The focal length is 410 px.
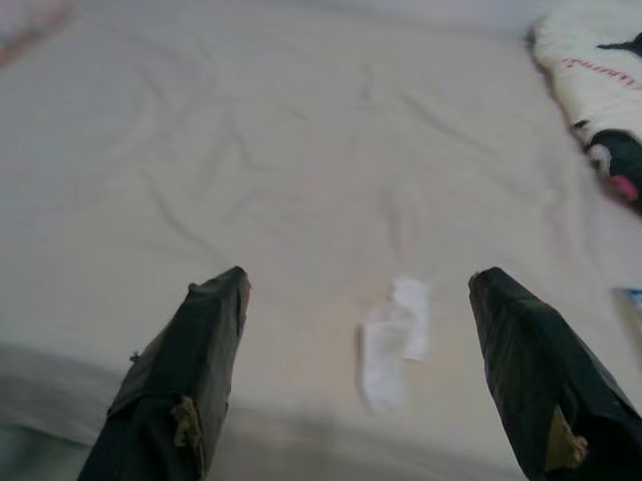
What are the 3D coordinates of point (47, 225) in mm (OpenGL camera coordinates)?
(-308, 12, -454)

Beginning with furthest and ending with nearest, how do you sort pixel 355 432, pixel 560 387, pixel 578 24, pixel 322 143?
pixel 578 24, pixel 322 143, pixel 355 432, pixel 560 387

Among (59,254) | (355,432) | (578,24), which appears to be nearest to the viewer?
(355,432)

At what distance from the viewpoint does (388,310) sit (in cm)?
40.7

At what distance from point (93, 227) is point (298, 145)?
279mm

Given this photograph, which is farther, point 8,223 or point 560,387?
point 8,223

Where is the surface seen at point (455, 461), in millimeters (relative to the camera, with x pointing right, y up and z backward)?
(111, -186, -335)

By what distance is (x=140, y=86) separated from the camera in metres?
0.66

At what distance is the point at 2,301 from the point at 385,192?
43.0 centimetres

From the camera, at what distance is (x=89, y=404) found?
397 mm

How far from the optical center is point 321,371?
0.37 metres

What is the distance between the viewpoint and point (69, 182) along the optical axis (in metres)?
0.50

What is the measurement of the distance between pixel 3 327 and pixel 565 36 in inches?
39.39

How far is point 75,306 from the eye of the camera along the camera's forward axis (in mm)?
395

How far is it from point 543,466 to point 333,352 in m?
0.32

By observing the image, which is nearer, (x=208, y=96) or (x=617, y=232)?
(x=617, y=232)

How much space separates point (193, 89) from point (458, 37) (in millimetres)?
581

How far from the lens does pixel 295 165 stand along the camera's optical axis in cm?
54.4

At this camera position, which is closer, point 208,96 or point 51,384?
point 51,384

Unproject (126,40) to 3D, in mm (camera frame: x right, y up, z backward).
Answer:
(-376, 380, -780)

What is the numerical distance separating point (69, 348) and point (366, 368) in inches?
10.77

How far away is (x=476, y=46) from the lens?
0.85 m

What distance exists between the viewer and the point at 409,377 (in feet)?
1.20
